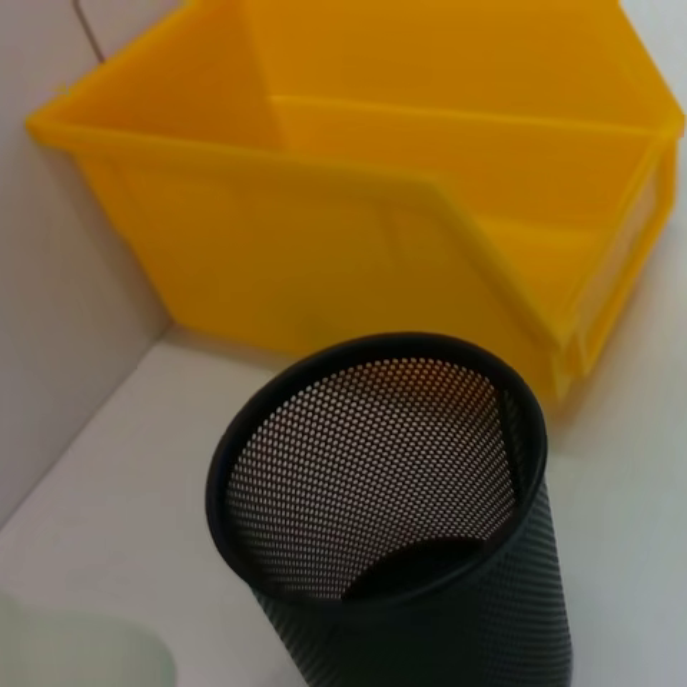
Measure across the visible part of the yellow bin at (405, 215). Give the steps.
Actual size ≈ 23.6 cm
Opposite edges: (102, 206), (671, 206)
Apparent size = 671 - 102 = 569 px
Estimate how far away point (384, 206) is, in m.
0.274
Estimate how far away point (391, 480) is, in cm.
27.1
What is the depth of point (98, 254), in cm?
37.7
